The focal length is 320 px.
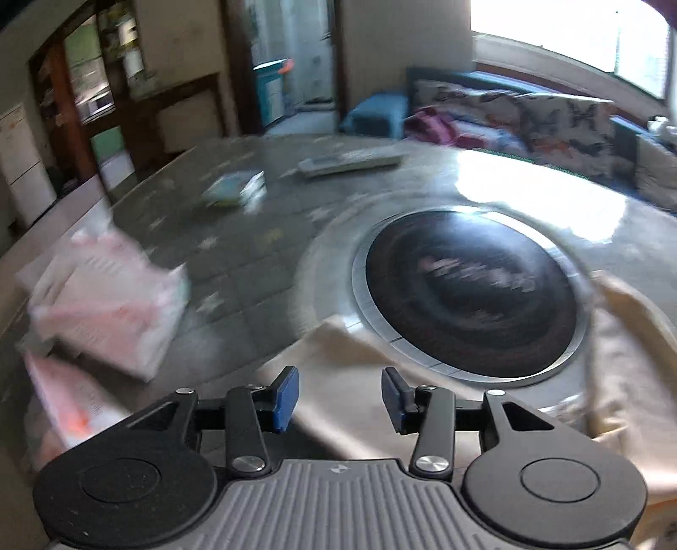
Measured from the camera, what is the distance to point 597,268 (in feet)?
0.940

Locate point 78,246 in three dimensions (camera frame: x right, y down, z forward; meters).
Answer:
(-0.228, -0.046, 0.202)

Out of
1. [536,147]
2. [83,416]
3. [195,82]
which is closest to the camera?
[83,416]

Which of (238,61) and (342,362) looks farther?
(238,61)

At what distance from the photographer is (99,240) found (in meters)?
0.224

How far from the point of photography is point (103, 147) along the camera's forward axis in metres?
2.546

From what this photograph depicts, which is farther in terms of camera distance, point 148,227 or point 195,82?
point 195,82

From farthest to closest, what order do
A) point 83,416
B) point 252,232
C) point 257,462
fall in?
point 252,232, point 83,416, point 257,462

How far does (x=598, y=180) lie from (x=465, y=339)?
185.5cm

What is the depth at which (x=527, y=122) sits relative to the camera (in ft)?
4.351

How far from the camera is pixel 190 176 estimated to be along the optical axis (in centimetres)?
51.3

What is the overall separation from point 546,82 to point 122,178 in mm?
3937

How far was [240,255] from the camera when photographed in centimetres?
33.1

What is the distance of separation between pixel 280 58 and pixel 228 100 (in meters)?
2.060

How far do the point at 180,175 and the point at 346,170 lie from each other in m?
0.331

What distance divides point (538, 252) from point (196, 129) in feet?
8.481

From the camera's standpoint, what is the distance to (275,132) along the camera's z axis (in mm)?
2727

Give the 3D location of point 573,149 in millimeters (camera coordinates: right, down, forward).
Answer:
(1323, -851, 1266)

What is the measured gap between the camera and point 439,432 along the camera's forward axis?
0.240 ft

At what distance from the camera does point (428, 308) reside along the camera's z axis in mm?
266

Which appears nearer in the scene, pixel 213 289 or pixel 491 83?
pixel 213 289

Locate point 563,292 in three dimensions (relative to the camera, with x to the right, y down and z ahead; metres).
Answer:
(0.232, -0.006, 0.267)

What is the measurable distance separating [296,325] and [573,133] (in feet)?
6.341
